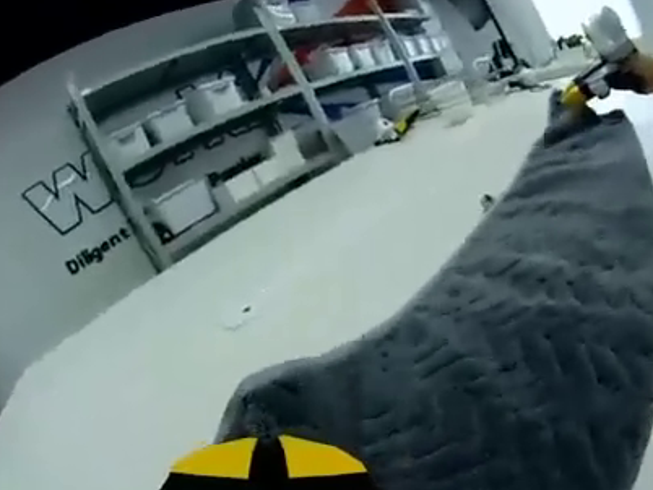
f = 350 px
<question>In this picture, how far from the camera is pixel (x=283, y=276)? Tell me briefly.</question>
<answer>Around 0.41 m.</answer>
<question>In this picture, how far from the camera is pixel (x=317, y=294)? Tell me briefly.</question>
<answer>Around 0.33 m.</answer>
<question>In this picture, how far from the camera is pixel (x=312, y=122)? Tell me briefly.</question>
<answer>Around 3.14 m.</answer>
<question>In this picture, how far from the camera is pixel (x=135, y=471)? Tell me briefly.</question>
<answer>Around 0.17 m.</answer>
